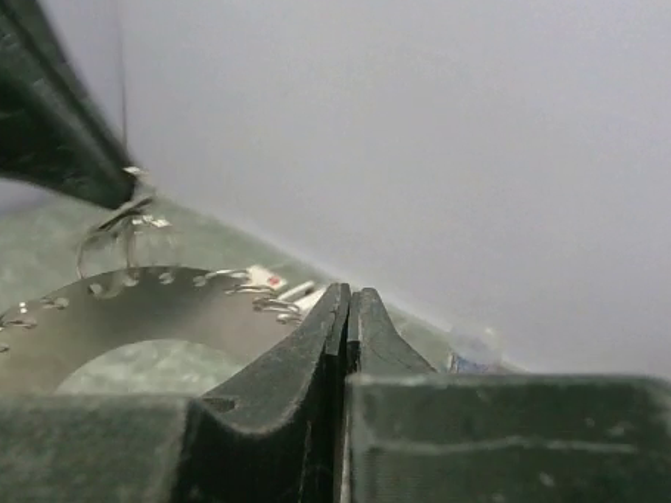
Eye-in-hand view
Input: the depth at the surface at (252, 186), in mm? Roughly is fine.
Output: The camera is 837 mm from the surface at (252, 186).
Input: What's nearer the camera in this picture, the surface at (149, 155) or the surface at (438, 332)?
Output: The surface at (438, 332), it seems.
Input: The surface at (105, 5) vs the surface at (512, 334), which is nearer the lens?
Output: Should be the surface at (512, 334).
Input: Could you estimate how far the surface at (404, 236) is from the camera, in mm? Roughly is fine.
Output: Its depth is about 715 mm.
Input: What is the distance between the camera and the surface at (294, 130), in mm? Roughly is fine.
Output: Roughly 757 mm from the viewpoint.
Input: Using depth, how far is the surface at (404, 236) from the surface at (512, 334), in mm? Roughly is fine.
Output: Just about 173 mm.
